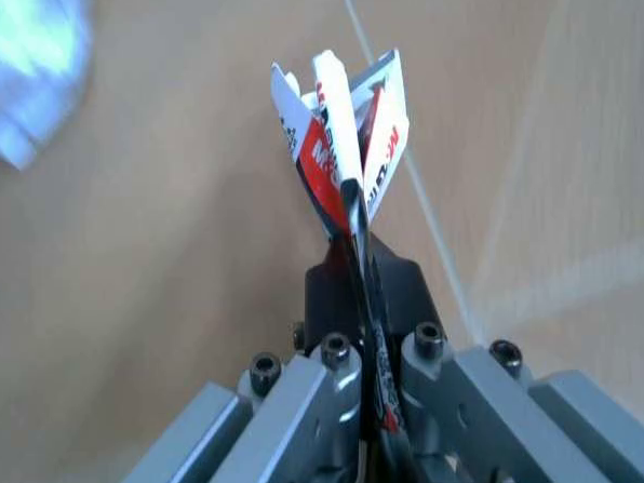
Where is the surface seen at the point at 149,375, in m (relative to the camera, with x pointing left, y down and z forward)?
(0.086, 0.050, 0.172)

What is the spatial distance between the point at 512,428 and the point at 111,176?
0.230m

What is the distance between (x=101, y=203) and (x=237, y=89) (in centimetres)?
10.1

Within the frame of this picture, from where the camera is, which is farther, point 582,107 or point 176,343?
point 582,107

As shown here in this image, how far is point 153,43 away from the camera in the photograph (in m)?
0.257

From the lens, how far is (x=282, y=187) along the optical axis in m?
0.208

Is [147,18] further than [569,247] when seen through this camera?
Yes

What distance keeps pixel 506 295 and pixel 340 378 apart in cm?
13.4

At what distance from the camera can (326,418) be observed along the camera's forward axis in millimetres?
83

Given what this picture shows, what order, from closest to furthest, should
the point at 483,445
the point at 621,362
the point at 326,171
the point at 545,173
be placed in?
the point at 483,445 < the point at 326,171 < the point at 621,362 < the point at 545,173

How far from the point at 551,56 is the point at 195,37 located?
0.848ft

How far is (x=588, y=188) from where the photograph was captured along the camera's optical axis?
210 mm

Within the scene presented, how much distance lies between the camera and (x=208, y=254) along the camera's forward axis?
0.193 metres

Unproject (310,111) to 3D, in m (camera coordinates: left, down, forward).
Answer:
(0.004, -0.036, 0.132)

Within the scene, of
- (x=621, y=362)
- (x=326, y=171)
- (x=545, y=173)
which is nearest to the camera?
(x=326, y=171)

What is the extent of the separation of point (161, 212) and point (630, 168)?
285 mm

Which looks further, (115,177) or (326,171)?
(115,177)

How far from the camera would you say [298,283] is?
185 mm

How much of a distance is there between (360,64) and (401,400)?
0.653ft

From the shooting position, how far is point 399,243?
196 millimetres

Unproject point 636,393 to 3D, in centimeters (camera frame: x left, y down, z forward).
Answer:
(-15.1, 5.5, 16.6)

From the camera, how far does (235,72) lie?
24.5 centimetres

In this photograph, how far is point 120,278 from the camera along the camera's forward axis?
0.623ft
